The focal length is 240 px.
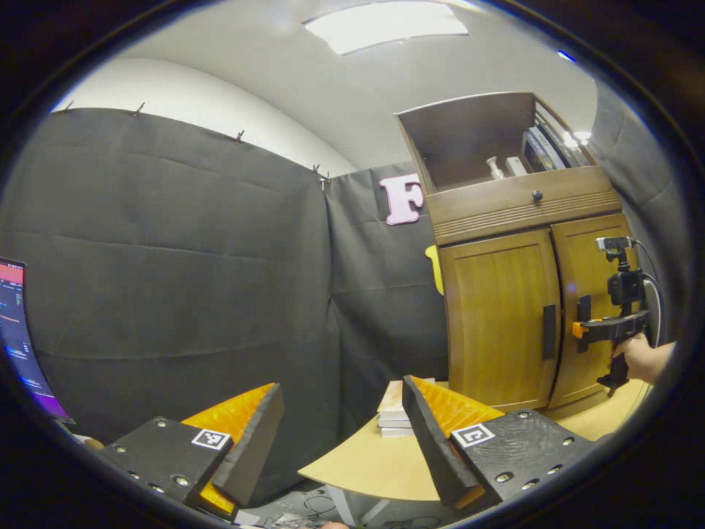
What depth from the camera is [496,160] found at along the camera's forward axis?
1.499ft

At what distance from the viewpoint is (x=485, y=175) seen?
1.560ft

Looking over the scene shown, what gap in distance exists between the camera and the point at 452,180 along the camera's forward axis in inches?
20.72

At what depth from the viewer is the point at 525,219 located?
28.0cm

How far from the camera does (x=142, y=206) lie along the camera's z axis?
0.364m

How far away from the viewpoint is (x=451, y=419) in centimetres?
7.6
